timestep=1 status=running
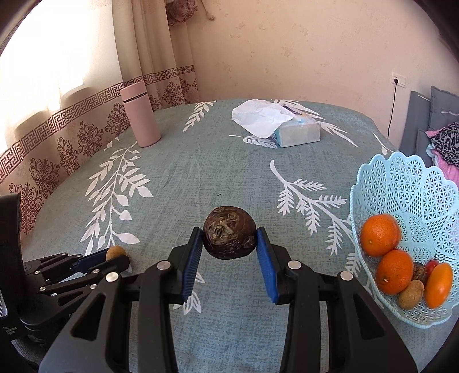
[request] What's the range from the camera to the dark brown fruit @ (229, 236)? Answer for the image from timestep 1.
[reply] around 11.1 cm
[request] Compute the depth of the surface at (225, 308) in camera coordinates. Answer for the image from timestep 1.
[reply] around 13.0 cm
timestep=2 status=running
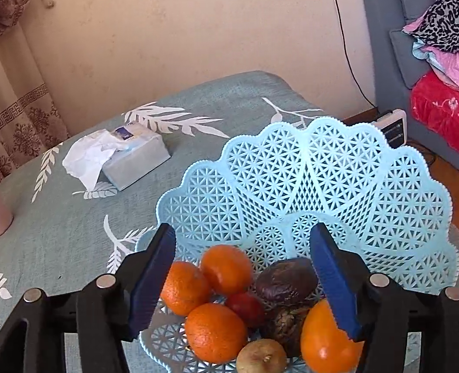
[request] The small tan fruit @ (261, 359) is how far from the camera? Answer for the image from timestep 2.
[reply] around 11.9 cm
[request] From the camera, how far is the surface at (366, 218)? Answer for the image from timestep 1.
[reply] around 15.4 cm
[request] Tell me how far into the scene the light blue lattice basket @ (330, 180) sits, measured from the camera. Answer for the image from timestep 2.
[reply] around 21.8 cm
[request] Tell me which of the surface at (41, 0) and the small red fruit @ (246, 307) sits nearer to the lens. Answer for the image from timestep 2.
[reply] the small red fruit @ (246, 307)
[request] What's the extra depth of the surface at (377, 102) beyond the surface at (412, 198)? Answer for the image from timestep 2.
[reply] around 130.3 cm
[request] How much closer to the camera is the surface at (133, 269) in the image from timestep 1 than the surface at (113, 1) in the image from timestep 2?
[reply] 72.3 cm
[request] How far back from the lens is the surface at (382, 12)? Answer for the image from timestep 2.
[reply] around 105.1 cm
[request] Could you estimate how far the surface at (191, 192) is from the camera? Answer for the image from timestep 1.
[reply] around 25.1 cm
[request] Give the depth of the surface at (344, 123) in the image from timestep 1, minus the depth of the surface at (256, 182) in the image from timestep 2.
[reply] 11.9 cm
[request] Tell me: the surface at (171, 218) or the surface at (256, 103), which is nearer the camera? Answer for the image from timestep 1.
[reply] the surface at (171, 218)
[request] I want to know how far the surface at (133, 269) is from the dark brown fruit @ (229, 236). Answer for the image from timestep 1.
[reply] around 13.6 cm
